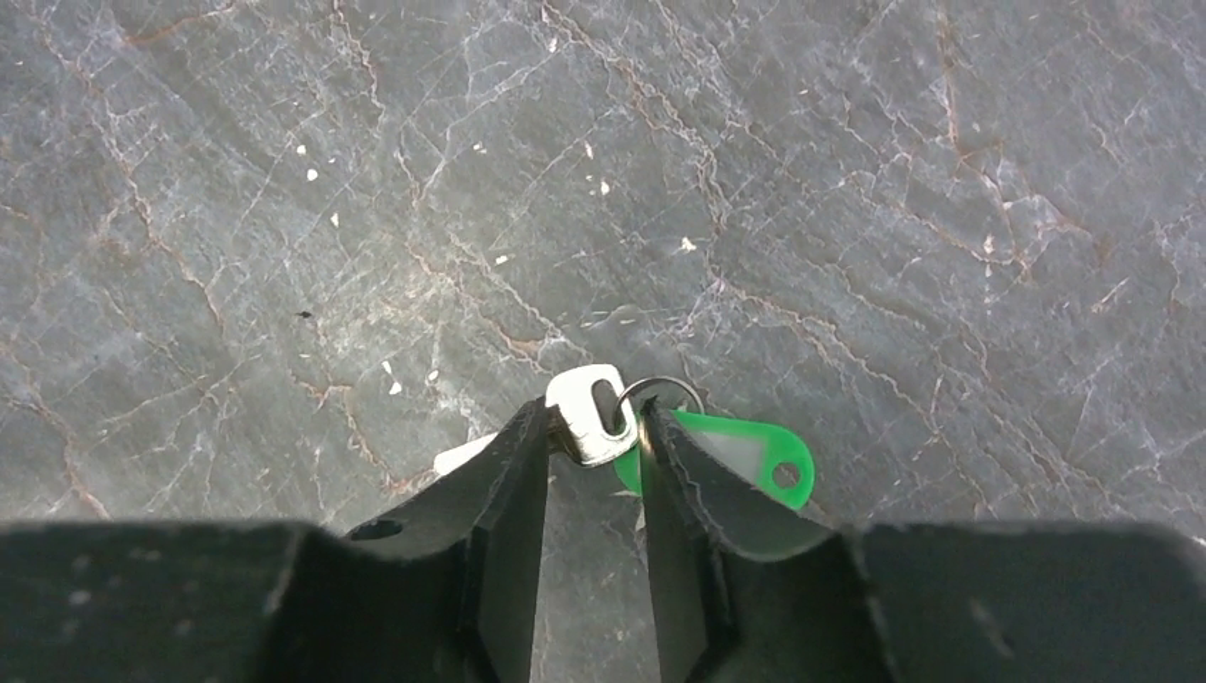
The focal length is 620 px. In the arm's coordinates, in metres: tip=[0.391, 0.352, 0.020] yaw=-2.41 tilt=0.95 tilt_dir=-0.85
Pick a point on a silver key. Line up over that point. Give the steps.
Silver key: at (579, 434)
Where the gripper would land: (593, 411)
Error right in the picture ≈ -0.004 m
Error up in the picture ≈ -0.006 m
Picture right, in the arm's axes = (cos(yaw), sin(yaw)) = (cos(-2.41), sin(-2.41)) = (-0.744, -0.668)
Picture up, in the arm's axes = (-sin(yaw), cos(yaw)) = (0.668, -0.744)
Move = error right × picture right + error up × picture up = -0.004 × (-0.744, -0.668) + (-0.006) × (0.668, -0.744) = (-0.001, 0.007) m
Goal = tip + move = (0.391, 0.352) + (-0.001, 0.007) = (0.390, 0.359) m
Length of the move = √((-0.001)² + 0.007²) = 0.007 m
Lined up before moving (within 0.02 m)? 0.007 < 0.02, so yes
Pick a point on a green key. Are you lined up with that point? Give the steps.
Green key: at (755, 448)
Where the gripper would land: (593, 411)
Error right in the picture ≈ 0.040 m
Error up in the picture ≈ -0.009 m
Picture right, in the arm's axes = (cos(yaw), sin(yaw)) = (cos(-2.41), sin(-2.41)) = (-0.744, -0.668)
Picture up, in the arm's axes = (-sin(yaw), cos(yaw)) = (0.668, -0.744)
Move = error right × picture right + error up × picture up = 0.040 × (-0.744, -0.668) + (-0.009) × (0.668, -0.744) = (-0.036, -0.020) m
Goal = tip + move = (0.391, 0.352) + (-0.036, -0.020) = (0.355, 0.332) m
Length of the move = √((-0.036)² + (-0.020)²) = 0.041 m
Lined up (within 0.02 m)? 0.041 ≥ 0.02, so no
